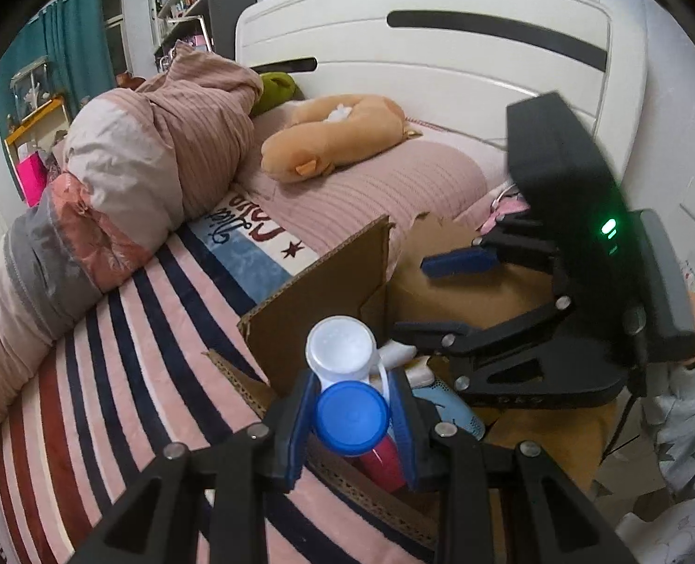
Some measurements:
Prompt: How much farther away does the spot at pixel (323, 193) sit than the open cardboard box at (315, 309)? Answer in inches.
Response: about 9.9 inches

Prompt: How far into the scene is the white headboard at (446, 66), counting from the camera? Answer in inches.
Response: about 19.3 inches

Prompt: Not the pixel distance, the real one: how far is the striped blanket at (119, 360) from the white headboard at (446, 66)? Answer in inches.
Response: about 33.7 inches

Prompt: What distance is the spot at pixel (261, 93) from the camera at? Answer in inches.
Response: about 22.1 inches

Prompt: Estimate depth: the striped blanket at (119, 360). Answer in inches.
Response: about 12.8 inches

